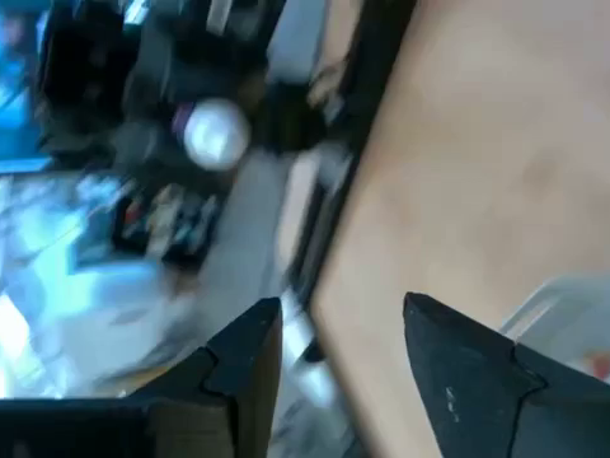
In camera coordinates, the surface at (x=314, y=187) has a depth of 68.9 centimetres.
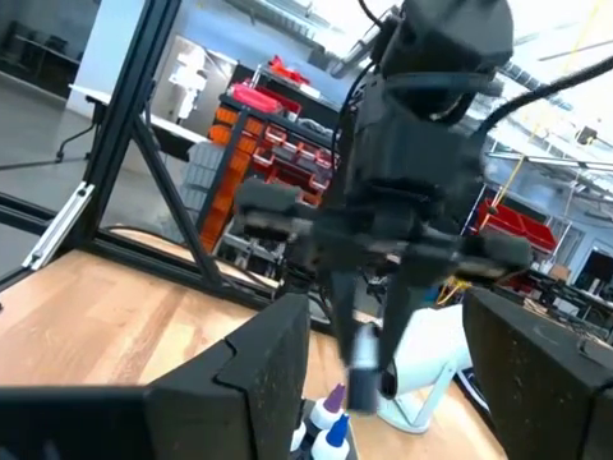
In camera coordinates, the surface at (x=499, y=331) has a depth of 8.2 centimetres.
